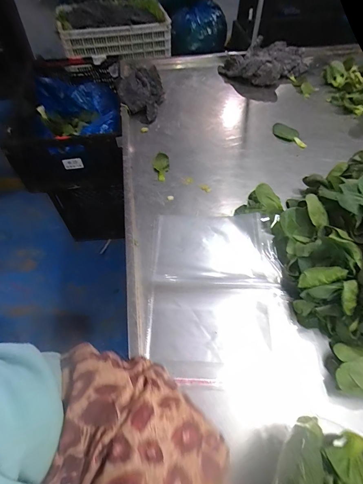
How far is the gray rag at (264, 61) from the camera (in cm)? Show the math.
Endpoints: (218, 71), (311, 59)
Real span ≈ 36.4 cm
Span in the image = √((311 − 218)² + (71 − 59)²) = 94 px
Focal length ≈ 290 px
Depth = focal length × real span ÷ span in the image = 290 × 36.4 ÷ 94 = 112.3 cm
